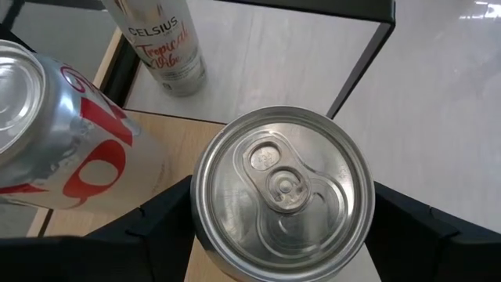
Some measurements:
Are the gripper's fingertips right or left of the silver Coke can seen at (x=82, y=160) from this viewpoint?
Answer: right
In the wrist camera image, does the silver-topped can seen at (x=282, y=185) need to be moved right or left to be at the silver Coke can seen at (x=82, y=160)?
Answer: left
